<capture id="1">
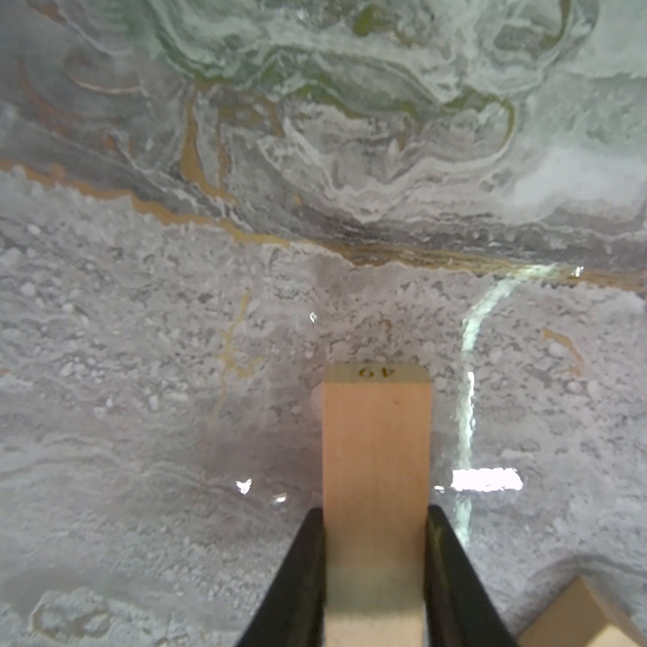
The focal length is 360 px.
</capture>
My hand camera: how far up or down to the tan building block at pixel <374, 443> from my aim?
Up by 2.8 centimeters
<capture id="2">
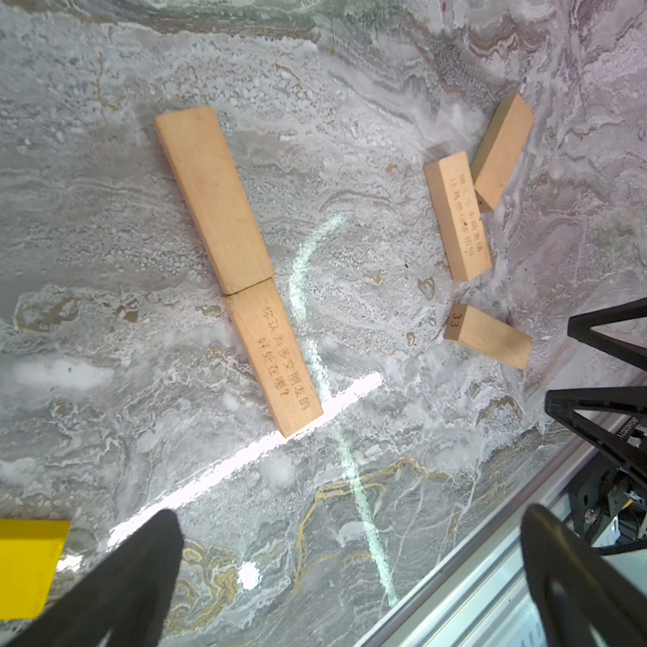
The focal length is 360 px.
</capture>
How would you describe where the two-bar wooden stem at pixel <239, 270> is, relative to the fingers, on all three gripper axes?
Left by 5.3 centimeters, then up by 3.0 centimeters, then forward by 9.9 centimeters
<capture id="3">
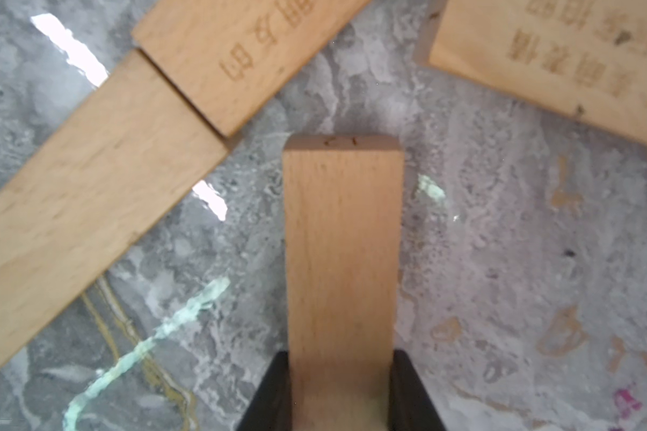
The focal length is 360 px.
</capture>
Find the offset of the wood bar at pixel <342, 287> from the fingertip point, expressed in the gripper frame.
Right by 0.1 centimeters, then up by 3.0 centimeters, then back by 0.3 centimeters
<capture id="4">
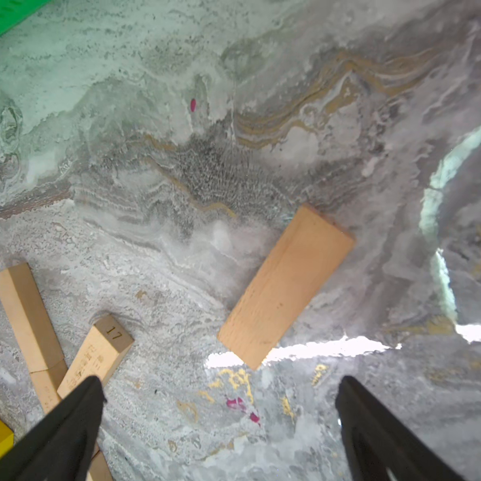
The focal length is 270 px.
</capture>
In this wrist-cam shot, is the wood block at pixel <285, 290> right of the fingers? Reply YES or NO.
YES
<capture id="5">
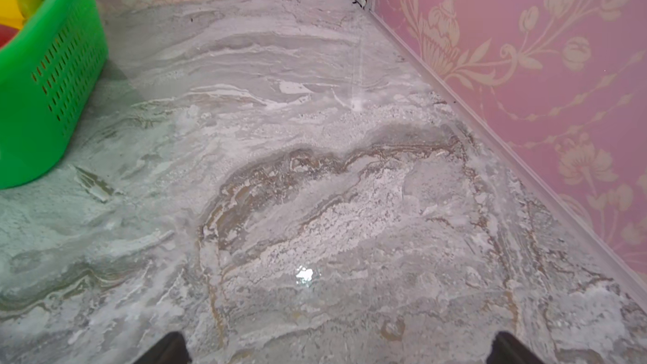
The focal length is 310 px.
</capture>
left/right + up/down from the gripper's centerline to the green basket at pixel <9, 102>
Left by 20.8 centimeters, then up by 3.6 centimeters
